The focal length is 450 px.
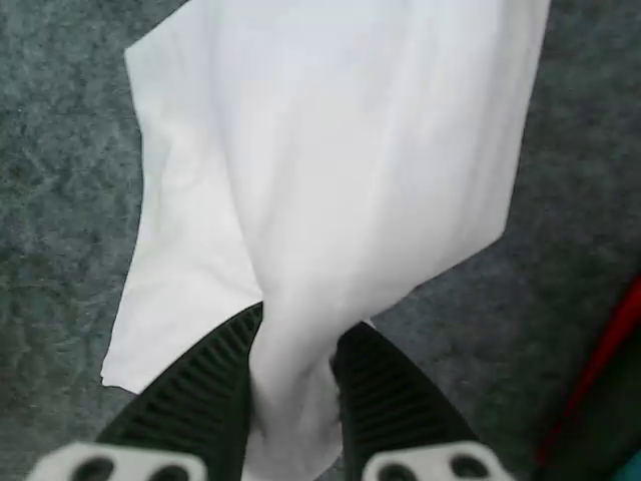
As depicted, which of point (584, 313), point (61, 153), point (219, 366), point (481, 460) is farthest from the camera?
point (584, 313)

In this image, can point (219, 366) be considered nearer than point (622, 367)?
Yes

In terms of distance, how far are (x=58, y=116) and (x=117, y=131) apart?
2.8 cm

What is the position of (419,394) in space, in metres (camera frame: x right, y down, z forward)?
(0.018, 0.032, 0.093)

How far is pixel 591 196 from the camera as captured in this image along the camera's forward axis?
230mm

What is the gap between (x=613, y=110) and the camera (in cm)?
22.1

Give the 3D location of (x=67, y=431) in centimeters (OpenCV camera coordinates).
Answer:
(-14.5, 10.5, 24.9)

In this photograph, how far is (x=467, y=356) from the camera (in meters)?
0.247

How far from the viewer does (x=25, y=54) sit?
0.208m

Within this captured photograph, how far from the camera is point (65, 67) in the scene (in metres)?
0.210

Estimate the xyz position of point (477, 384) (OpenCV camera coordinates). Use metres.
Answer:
(0.081, 0.079, 0.251)

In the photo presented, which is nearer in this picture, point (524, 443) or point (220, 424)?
point (220, 424)

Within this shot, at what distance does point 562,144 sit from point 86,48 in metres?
0.231

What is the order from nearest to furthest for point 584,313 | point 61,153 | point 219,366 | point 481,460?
point 481,460, point 219,366, point 61,153, point 584,313

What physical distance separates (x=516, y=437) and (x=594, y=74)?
0.647 feet

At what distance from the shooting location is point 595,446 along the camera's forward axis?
0.221 meters

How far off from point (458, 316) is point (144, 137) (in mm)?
181

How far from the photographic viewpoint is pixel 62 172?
22.0 cm

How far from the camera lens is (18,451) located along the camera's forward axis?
0.251 m

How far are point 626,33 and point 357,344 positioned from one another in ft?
0.683

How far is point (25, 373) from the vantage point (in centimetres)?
24.1

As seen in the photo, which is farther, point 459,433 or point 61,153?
point 61,153

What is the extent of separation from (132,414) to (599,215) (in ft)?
0.763
